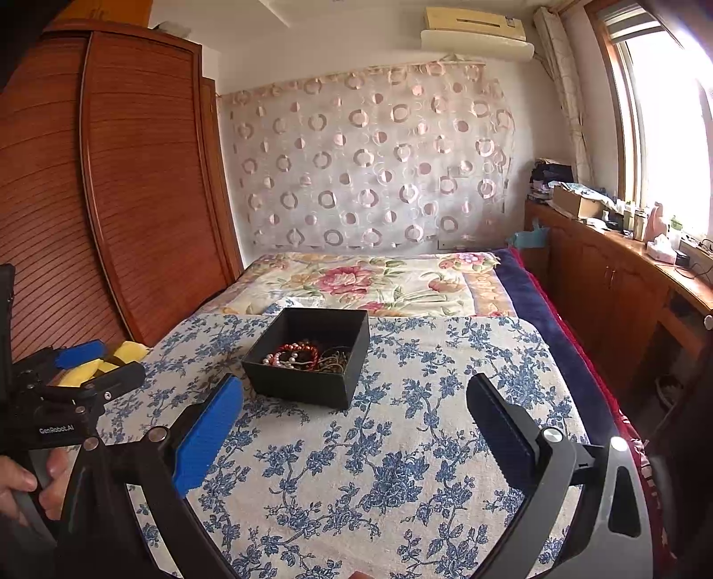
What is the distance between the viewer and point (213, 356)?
1.327ft

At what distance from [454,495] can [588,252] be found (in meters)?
1.556

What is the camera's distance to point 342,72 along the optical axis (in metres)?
1.568

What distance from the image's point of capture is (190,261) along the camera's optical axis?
1129mm

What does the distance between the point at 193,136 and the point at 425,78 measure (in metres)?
1.649

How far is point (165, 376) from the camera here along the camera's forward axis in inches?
14.20

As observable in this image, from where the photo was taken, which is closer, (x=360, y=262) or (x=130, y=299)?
(x=130, y=299)

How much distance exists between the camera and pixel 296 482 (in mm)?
217

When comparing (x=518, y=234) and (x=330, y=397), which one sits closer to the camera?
(x=330, y=397)

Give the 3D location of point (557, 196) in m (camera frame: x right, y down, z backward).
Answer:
(1.352, -0.698, -1.366)

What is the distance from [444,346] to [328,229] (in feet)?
6.471

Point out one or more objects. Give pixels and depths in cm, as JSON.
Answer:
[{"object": "jewelry", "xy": [308, 356], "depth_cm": 34.8}]

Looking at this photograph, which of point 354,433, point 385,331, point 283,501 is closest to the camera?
point 283,501

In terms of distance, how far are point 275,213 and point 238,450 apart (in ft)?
7.279

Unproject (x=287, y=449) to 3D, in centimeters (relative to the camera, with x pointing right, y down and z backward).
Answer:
(-7.1, 15.6, -25.2)

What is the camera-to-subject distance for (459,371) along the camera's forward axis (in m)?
0.325

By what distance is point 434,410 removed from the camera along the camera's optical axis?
0.915ft

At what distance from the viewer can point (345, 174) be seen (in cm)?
197.2
